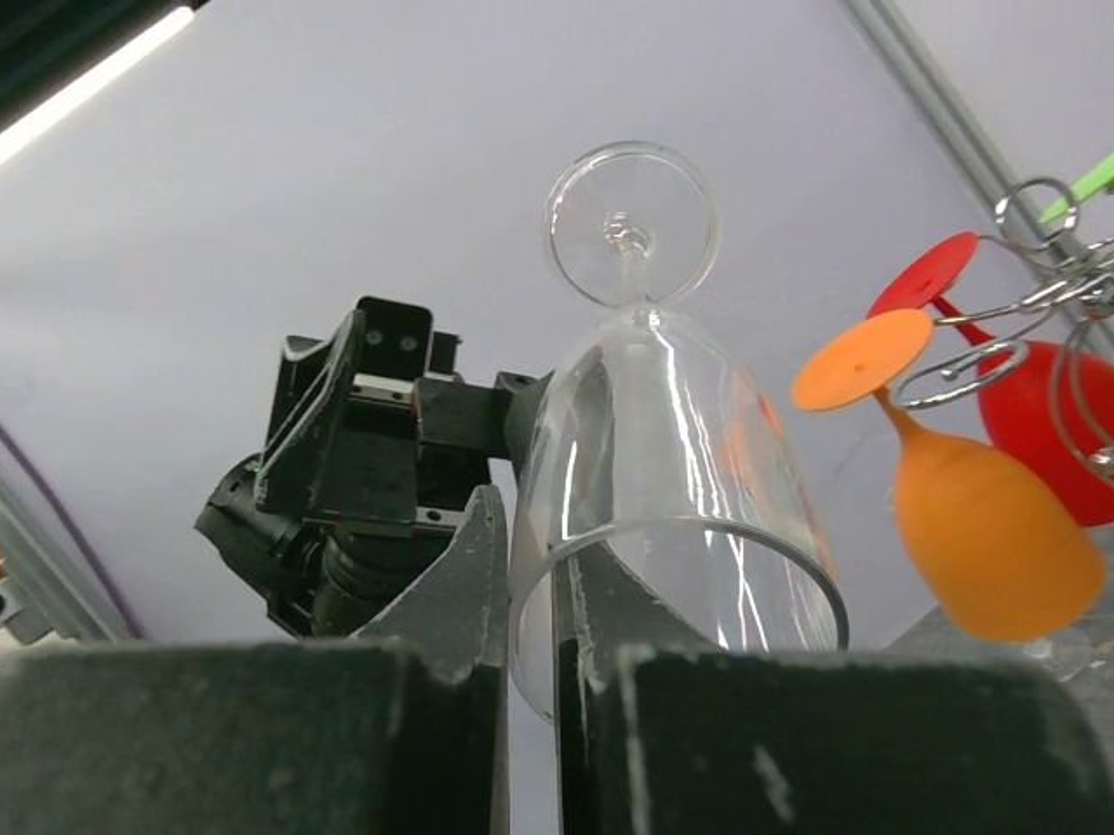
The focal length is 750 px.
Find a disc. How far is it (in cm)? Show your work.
Pixel: (869, 355)
Opposite edges: (795, 405), (926, 317)
Span in the image = sqrt((926 - 795)^2 + (405 - 317)^2) = 158 px
Physical span: about 7.3 cm
Depth = focal length * physical span / span in the image = 750 * 7.3 / 158 = 34.7 cm
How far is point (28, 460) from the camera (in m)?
0.750
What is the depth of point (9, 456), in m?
0.748
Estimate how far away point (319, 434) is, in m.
0.271
